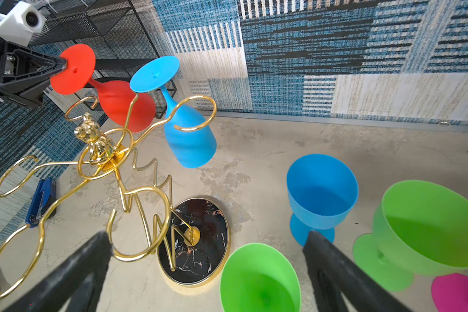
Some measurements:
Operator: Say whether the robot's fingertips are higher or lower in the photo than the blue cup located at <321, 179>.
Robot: lower
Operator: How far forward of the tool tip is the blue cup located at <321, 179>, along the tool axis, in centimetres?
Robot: 17.9 cm
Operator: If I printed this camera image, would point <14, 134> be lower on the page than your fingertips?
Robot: no
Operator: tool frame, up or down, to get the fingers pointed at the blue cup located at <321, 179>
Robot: down
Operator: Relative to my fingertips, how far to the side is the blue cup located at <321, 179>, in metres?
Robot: 0.176 m right
